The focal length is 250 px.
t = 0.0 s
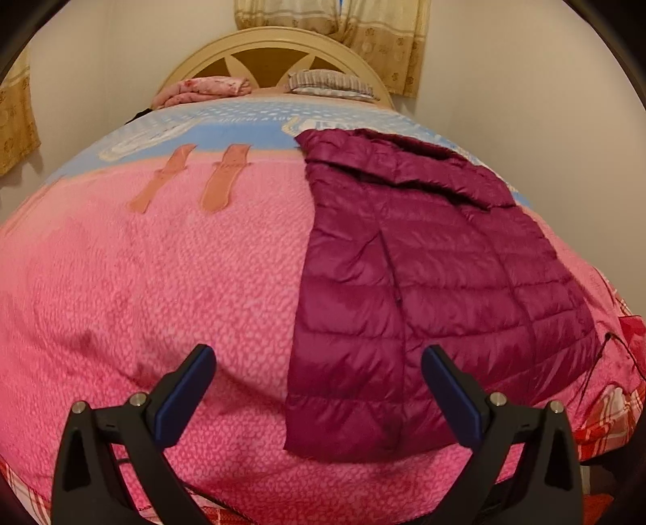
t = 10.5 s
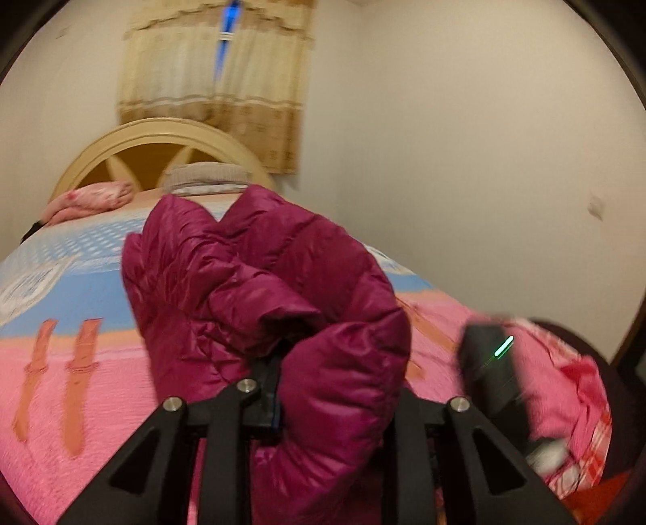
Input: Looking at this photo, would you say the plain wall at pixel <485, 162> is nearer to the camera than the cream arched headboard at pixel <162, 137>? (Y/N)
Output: Y
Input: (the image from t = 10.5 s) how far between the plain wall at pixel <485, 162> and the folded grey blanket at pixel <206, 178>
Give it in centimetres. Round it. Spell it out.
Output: One hundred sixty-four centimetres
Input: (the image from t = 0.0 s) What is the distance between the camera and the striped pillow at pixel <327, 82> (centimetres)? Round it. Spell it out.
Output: One hundred twenty-three centimetres
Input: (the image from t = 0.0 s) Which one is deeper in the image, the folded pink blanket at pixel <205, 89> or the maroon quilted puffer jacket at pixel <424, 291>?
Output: The folded pink blanket
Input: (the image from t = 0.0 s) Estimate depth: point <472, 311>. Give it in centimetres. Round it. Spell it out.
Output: Nineteen centimetres
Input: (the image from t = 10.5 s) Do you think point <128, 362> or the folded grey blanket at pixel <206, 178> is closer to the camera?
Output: Point <128, 362>
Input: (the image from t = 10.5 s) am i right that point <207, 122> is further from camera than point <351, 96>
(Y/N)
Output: N
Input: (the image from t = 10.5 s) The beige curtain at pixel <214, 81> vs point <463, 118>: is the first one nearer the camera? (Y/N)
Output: N
